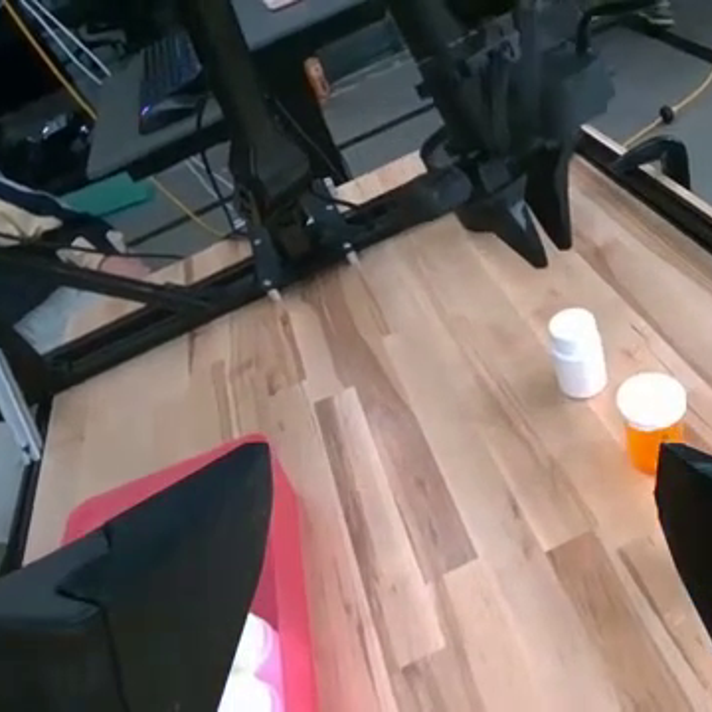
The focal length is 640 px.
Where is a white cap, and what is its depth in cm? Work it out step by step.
Pixel: (649, 394)
Edge pixels: (616, 401), (685, 401)
Apparent size = 685 - 616 = 69 px
True size ≈ 4.4 cm
Depth = focal length * true size / apparent size = 640 * 4.4 / 69 = 40.8 cm
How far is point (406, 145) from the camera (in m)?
2.745
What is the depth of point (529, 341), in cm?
60.5
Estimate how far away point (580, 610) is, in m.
0.420
